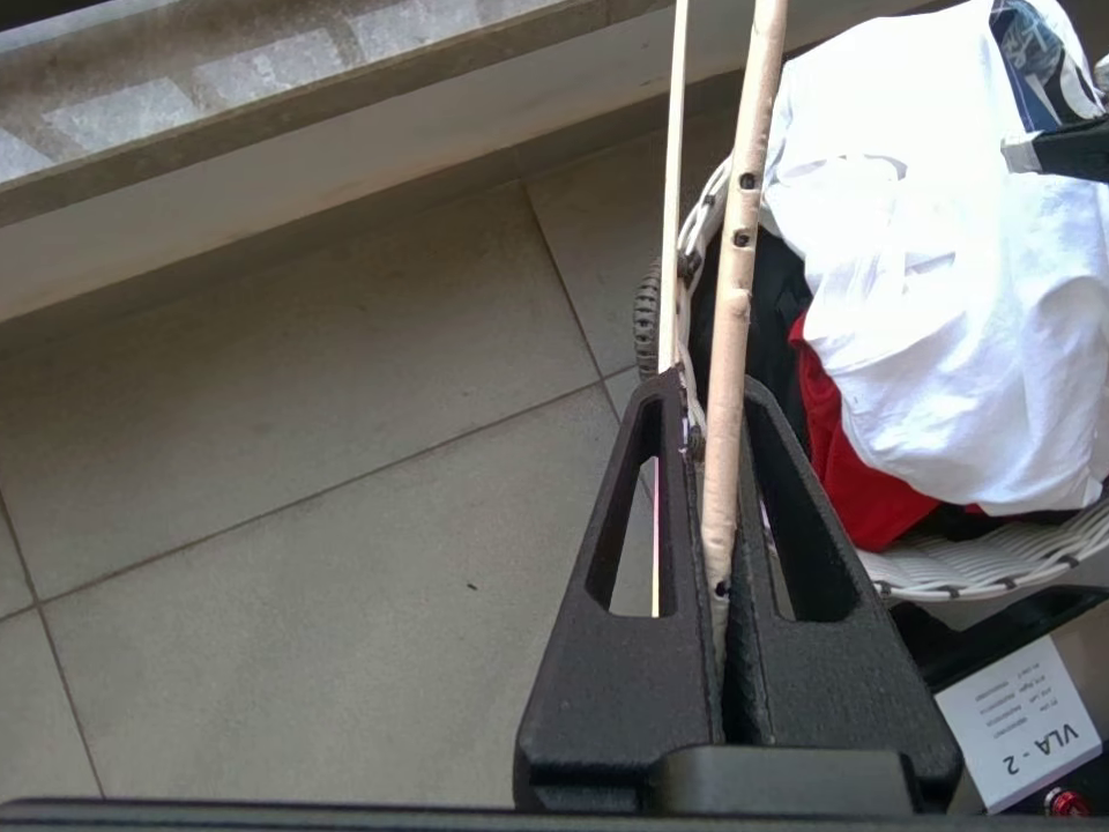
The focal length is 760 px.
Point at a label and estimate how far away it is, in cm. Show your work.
Position in the image: (1018, 718)
Edges: (990, 666), (1048, 782)
Apparent size = √((1048 − 990)² + (782 − 666)²) = 130 px
Physical size ≈ 9.3 cm
Distance = focal length × physical size / apparent size = 760 × 9.3 / 130 = 54.4 cm
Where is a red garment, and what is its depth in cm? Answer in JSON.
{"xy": [879, 506], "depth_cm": 50.0}
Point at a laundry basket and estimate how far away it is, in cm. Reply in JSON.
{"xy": [925, 567], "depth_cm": 50.1}
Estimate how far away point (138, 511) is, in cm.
73.6
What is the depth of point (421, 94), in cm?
59.2
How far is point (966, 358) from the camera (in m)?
0.404
